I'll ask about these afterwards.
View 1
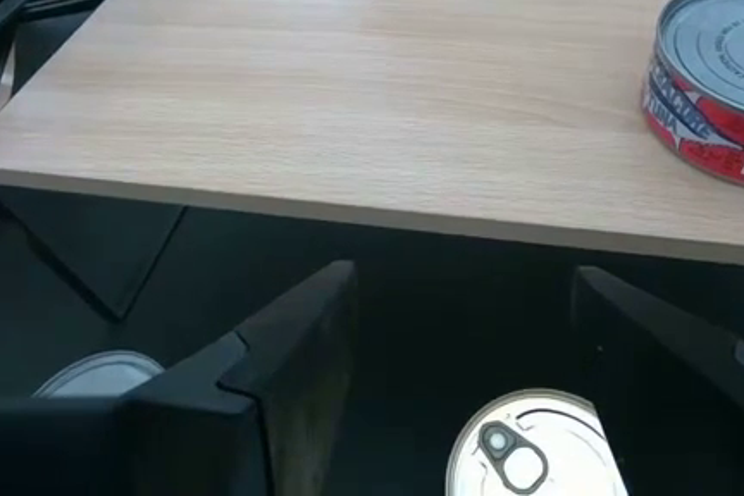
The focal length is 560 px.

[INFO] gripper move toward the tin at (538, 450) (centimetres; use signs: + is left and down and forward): (-4.3, 13.8, 9.3)
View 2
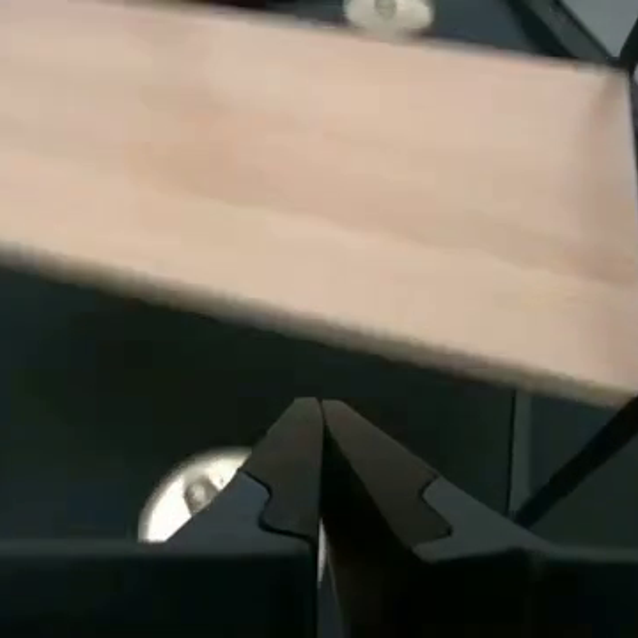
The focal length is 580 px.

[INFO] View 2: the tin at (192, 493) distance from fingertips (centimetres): 19.0
